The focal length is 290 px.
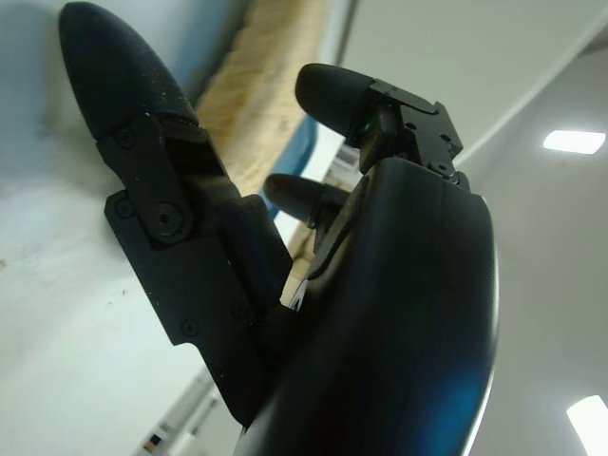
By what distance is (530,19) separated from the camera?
0.192 metres

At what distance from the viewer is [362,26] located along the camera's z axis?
25.2cm

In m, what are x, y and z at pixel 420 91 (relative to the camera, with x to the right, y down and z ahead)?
(0.118, -0.126, 0.270)

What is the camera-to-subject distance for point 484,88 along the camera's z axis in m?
0.242

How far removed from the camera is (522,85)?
0.227 meters

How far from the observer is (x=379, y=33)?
250mm

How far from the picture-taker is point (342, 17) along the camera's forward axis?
24.7cm

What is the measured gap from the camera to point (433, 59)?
24.4cm

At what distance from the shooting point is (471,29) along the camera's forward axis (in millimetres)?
215

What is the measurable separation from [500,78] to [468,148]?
0.072 meters

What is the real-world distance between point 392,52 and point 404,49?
0.033ft

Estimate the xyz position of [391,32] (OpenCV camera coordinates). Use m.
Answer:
(0.082, -0.165, 0.245)

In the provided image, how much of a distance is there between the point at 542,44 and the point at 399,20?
0.348 ft

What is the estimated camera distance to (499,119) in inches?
10.03

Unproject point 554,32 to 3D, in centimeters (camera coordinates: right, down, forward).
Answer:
(18.0, -13.4, 19.2)
